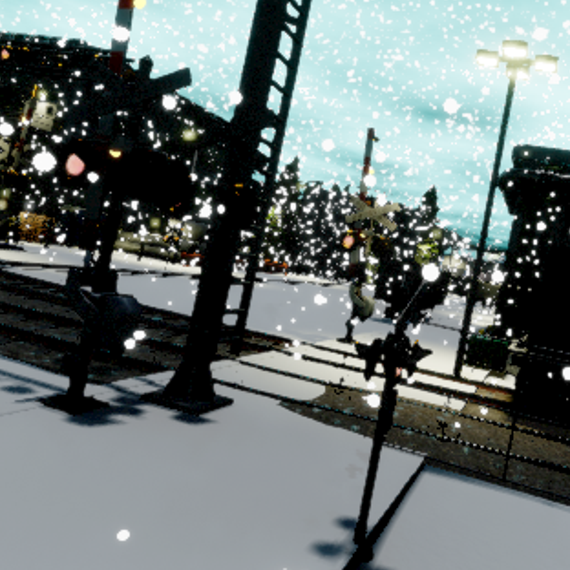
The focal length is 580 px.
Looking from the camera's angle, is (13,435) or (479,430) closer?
(13,435)

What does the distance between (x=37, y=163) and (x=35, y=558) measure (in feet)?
10.9

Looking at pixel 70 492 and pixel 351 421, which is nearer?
pixel 70 492

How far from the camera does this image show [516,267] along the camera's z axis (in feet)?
96.1

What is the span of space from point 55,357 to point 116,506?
708cm

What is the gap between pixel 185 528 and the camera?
5972 millimetres

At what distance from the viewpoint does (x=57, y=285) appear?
22.1 metres

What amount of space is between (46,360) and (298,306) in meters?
21.8

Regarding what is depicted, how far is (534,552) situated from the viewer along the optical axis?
676 cm

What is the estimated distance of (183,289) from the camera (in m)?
31.5

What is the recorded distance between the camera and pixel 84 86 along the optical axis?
4700cm

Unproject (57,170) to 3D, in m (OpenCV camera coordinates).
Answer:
(-3.20, -1.70, 9.23)

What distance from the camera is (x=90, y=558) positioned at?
5.32m

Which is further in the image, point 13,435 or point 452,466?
point 452,466

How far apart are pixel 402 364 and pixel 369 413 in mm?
5826

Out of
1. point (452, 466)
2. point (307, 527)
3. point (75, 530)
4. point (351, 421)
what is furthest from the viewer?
point (351, 421)

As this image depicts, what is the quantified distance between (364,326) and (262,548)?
23755 millimetres

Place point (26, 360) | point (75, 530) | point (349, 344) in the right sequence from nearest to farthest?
point (75, 530) < point (26, 360) < point (349, 344)

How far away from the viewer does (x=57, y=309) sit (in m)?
18.5

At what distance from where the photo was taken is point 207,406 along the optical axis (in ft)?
32.4

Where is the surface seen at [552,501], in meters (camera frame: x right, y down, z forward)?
(3.92, 3.15, 8.13)

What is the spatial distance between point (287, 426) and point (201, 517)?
3.58 metres

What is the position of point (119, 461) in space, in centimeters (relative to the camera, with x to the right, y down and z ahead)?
(-181, 202, 743)
